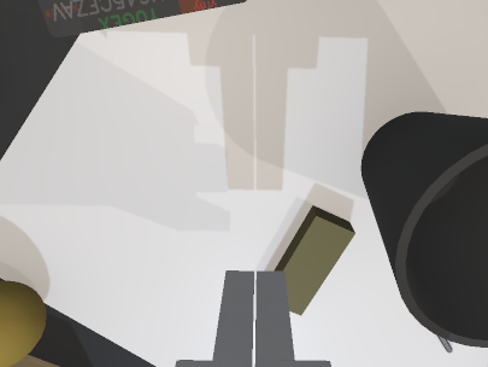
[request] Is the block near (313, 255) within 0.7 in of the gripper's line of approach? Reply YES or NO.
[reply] NO
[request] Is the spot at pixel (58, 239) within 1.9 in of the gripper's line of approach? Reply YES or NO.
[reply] NO
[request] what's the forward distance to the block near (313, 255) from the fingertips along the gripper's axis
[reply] Something like 0.8 in.
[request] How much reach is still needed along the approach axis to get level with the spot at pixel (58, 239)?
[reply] About 1.3 in.
